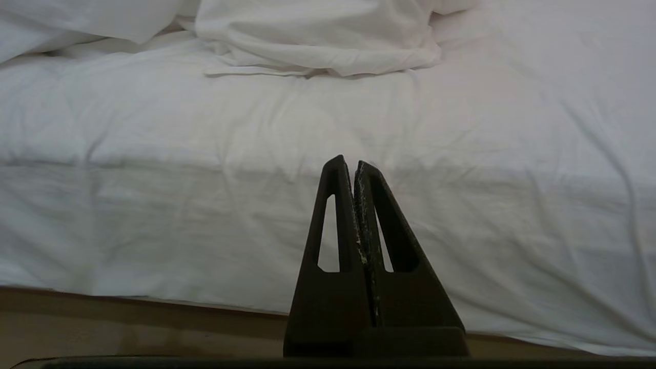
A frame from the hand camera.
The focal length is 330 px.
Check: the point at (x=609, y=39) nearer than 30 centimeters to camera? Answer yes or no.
No.
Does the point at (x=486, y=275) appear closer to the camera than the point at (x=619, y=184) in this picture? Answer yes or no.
No.
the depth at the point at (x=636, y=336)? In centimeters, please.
Approx. 36.1 centimeters.
